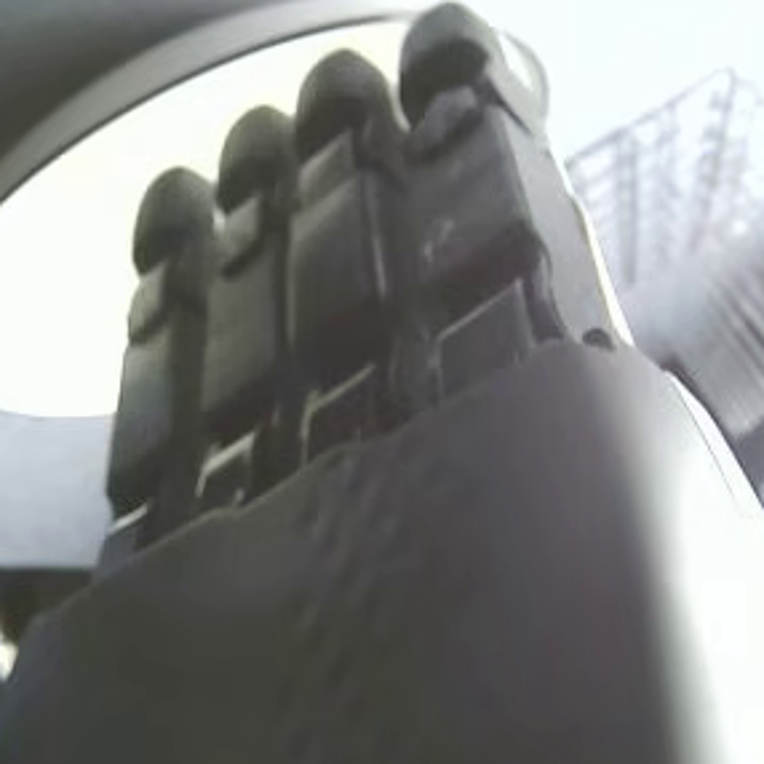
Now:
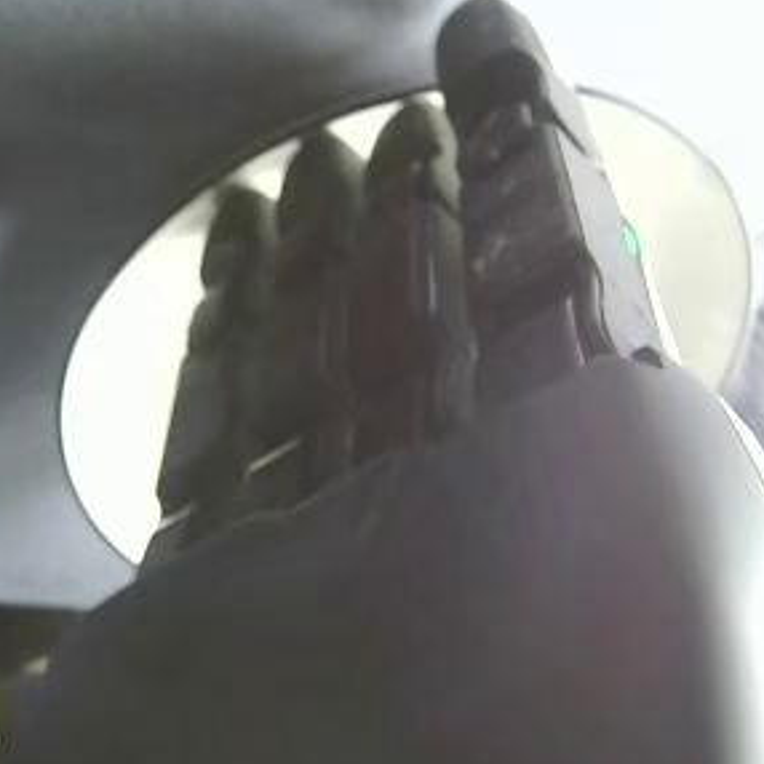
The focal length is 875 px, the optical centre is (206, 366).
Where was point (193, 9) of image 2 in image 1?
out of view
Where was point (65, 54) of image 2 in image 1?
out of view
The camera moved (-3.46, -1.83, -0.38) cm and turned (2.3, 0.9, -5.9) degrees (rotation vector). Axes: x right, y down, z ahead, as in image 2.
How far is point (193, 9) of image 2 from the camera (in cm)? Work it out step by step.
In image 1: out of view, so can't triangulate
Depth ≈ 15.0 cm
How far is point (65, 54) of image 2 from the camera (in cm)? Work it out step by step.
In image 1: out of view, so can't triangulate
Depth ≈ 15.0 cm
